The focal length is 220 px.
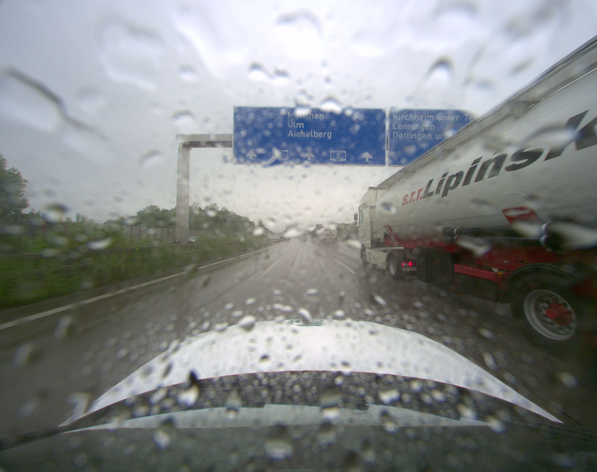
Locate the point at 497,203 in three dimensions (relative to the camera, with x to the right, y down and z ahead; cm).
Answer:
(313, -49, 359)

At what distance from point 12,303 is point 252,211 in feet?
103

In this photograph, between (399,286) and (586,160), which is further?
(399,286)

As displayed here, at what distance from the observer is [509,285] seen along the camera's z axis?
11.5 feet

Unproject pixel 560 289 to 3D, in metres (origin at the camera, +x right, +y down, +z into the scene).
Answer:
(3.20, 0.67, 2.78)

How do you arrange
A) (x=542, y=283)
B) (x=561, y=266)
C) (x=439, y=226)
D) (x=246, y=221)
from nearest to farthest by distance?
(x=542, y=283)
(x=561, y=266)
(x=439, y=226)
(x=246, y=221)

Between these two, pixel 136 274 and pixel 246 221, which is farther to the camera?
pixel 246 221

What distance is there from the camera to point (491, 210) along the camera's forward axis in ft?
12.3

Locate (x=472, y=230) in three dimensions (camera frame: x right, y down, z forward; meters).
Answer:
(3.12, -0.07, 4.11)

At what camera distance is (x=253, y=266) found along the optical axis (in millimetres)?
35777

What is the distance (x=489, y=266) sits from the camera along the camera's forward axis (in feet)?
12.4

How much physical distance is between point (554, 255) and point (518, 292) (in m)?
0.70

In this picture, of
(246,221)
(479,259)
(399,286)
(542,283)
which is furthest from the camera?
(246,221)

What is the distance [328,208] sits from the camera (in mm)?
15015

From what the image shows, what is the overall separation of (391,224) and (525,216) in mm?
4958

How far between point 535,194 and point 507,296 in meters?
1.66

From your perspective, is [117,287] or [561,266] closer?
[561,266]

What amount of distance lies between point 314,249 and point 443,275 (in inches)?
1179

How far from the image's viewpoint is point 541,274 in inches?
132

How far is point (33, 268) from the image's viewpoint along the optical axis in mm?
5439

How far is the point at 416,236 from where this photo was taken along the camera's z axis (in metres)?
7.05

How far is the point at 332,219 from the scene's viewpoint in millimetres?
35977

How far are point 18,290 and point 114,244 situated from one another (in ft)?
11.7
